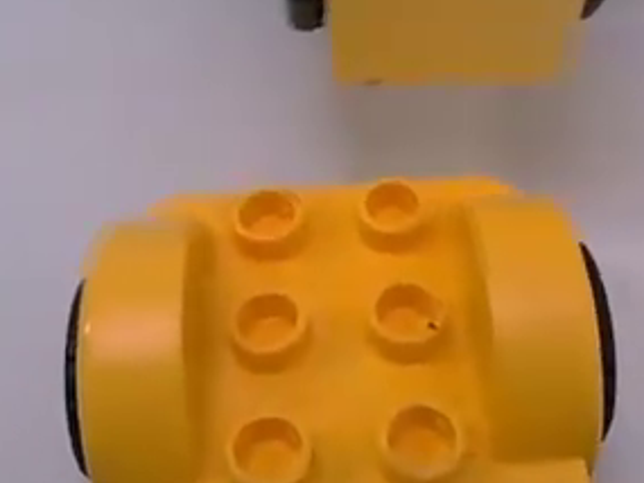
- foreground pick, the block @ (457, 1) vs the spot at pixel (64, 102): The block @ (457, 1).
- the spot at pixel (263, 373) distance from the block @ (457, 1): 5.1 cm.
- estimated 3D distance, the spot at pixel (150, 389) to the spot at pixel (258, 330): 1.7 cm.
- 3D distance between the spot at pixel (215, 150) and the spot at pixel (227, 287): 5.0 cm.
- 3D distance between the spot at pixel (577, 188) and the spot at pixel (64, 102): 9.3 cm.
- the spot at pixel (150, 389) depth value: 9.4 cm.
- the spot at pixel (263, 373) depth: 10.2 cm.
